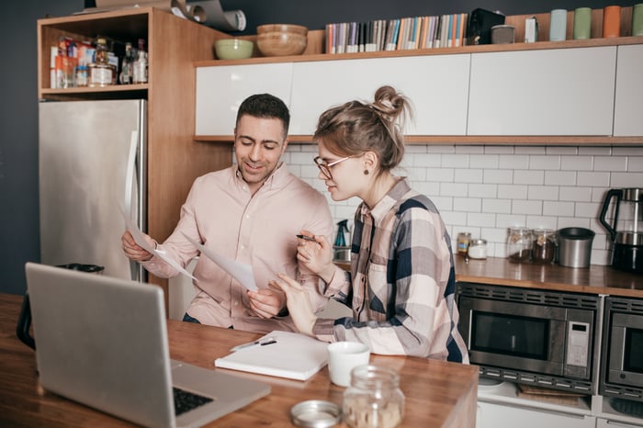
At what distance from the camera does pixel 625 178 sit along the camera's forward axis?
10.8 ft

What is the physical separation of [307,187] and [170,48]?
5.52 ft

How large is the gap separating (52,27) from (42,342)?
3396mm

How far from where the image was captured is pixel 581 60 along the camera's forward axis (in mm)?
3025

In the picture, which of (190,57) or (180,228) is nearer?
(180,228)

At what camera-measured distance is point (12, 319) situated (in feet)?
6.26

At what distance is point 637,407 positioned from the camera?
2807 millimetres

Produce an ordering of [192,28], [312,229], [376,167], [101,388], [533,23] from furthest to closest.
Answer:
[192,28]
[533,23]
[312,229]
[376,167]
[101,388]

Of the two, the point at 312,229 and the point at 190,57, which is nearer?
the point at 312,229

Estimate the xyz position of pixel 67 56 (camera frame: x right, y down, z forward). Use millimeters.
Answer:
(-1727, -1071, 3961)

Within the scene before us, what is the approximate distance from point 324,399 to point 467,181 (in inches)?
103

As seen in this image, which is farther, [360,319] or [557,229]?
[557,229]

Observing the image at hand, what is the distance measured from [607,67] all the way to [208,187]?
2103 mm

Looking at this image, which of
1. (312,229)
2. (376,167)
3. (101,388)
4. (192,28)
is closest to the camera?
(101,388)

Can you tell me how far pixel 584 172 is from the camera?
3.37m

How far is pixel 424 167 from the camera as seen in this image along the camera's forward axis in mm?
3723

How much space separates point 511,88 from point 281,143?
1450 millimetres

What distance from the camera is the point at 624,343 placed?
8.80ft

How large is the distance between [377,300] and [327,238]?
26.9 inches

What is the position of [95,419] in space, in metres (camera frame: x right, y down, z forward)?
(-0.45, 0.41, 1.16)

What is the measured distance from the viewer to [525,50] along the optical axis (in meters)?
3.13

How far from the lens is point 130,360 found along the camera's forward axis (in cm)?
104

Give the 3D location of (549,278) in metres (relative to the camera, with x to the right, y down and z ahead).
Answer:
(1.14, 0.32, 2.90)
